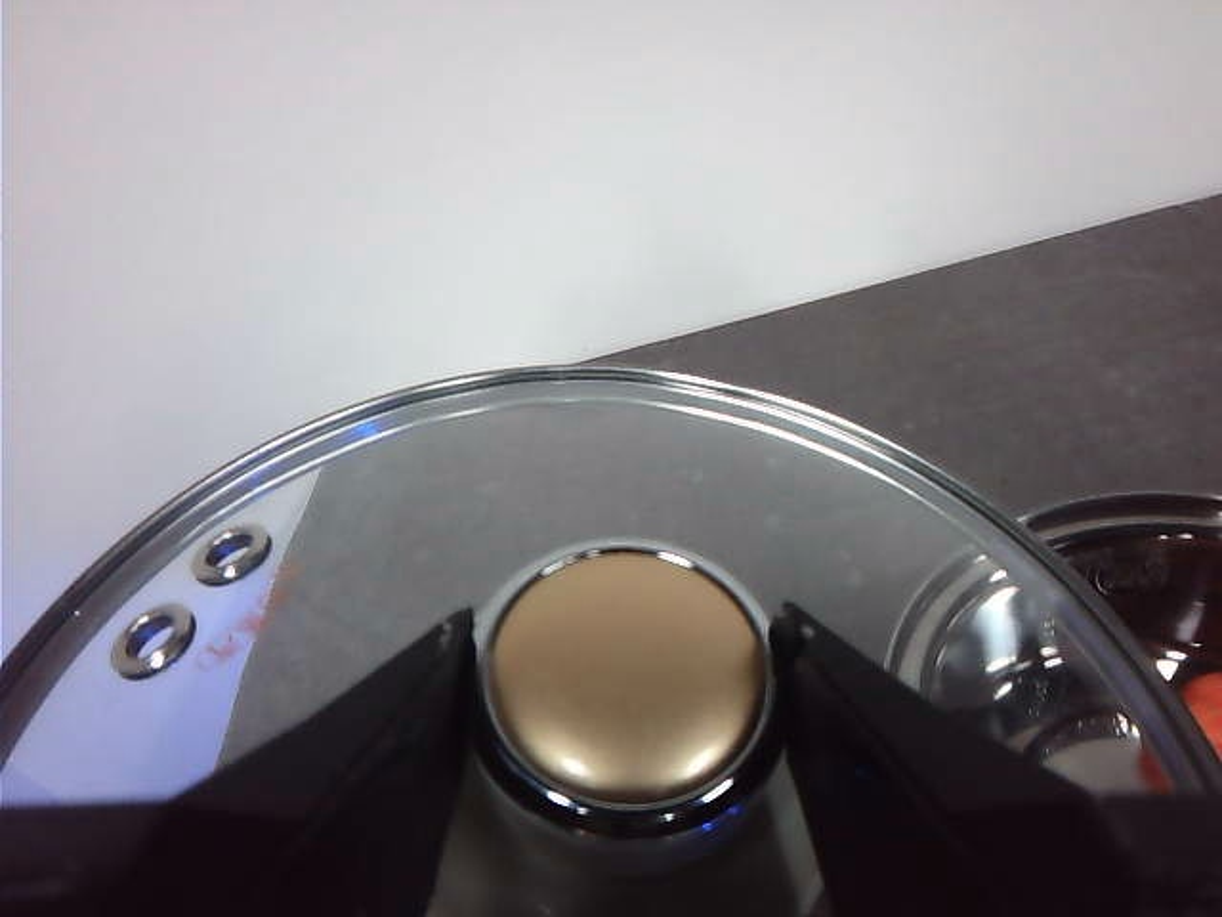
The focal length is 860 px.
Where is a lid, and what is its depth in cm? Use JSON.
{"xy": [545, 533], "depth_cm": 19.0}
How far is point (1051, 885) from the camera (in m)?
0.06
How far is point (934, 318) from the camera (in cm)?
79.9
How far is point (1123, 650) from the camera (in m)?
0.17
